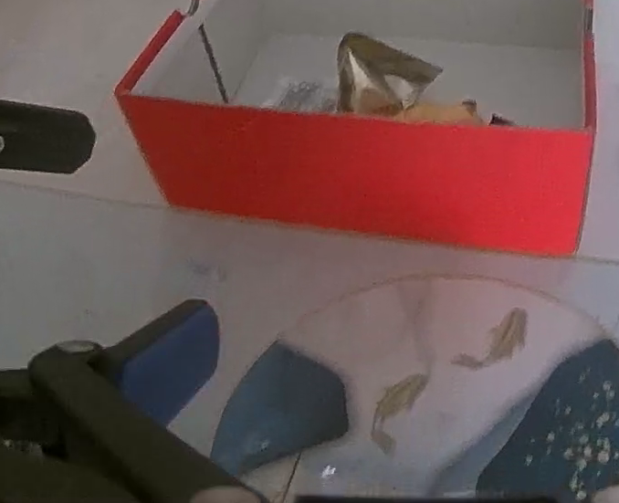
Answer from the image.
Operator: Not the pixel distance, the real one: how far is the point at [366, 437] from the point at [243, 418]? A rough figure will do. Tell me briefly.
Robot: roughly 7 centimeters
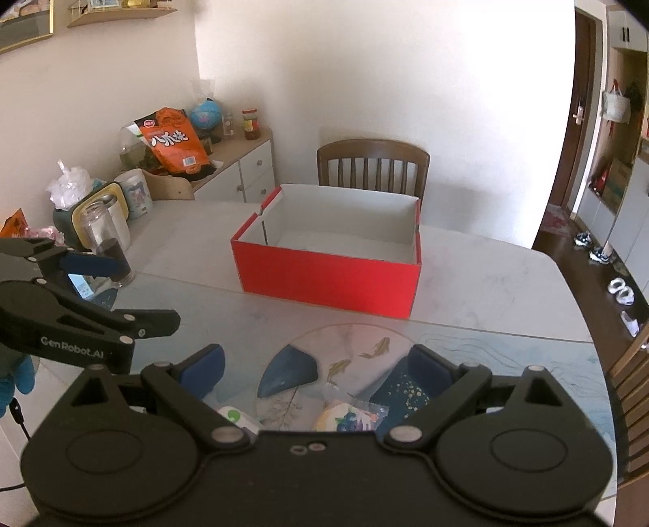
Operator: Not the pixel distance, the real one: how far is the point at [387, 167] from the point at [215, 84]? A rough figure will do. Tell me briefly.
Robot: roughly 87 centimeters
